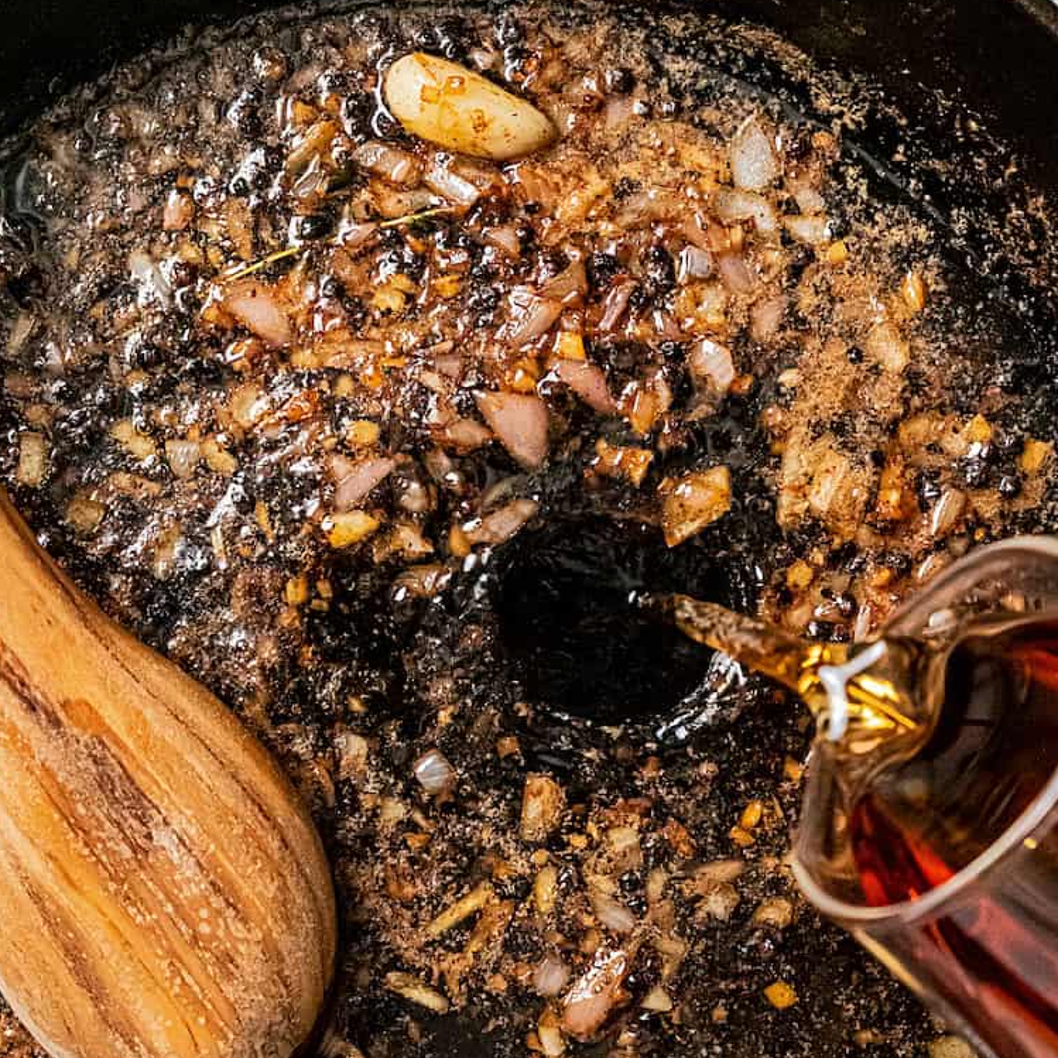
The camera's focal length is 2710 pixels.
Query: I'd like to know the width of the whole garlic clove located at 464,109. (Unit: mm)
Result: About 15 millimeters across.
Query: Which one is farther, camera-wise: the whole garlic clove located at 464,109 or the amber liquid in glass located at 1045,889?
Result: The whole garlic clove.
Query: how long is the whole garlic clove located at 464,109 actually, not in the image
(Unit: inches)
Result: Somewhere around 1.3 inches.
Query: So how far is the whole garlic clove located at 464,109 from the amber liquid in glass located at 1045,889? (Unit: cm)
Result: It's about 20.6 centimeters.
